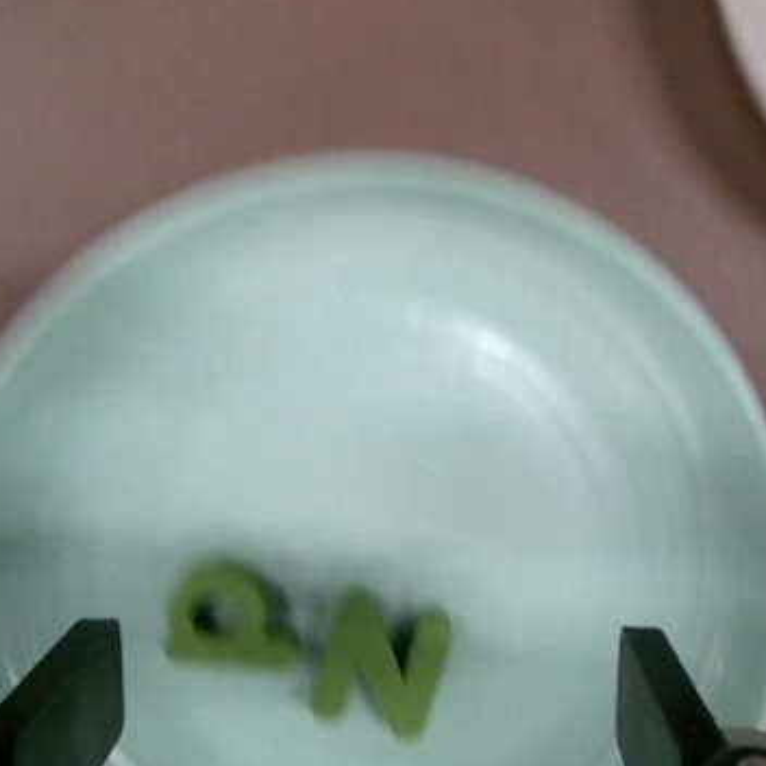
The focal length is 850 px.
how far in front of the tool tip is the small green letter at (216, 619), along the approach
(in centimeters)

approximately 3.5 centimeters

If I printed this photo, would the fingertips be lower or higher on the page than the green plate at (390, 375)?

lower

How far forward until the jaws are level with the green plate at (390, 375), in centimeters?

approximately 4.1 centimeters

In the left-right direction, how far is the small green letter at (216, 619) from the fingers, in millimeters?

left: 39 millimeters

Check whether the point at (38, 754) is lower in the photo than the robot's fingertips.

yes

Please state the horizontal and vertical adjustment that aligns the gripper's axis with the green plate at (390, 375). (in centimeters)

right: 0.2 centimeters, then up: 5.2 centimeters

